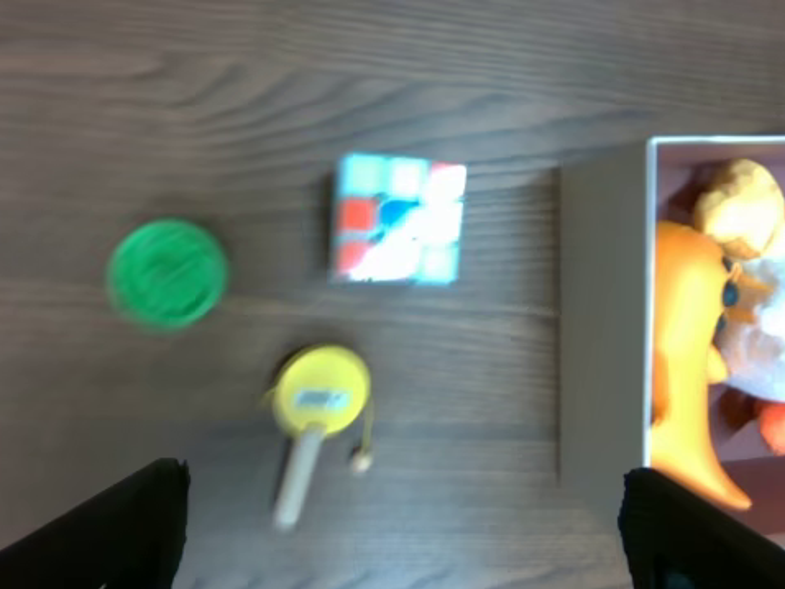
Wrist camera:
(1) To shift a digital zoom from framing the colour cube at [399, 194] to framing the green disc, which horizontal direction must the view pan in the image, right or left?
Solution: left
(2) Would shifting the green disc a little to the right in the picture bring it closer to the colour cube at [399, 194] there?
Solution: yes
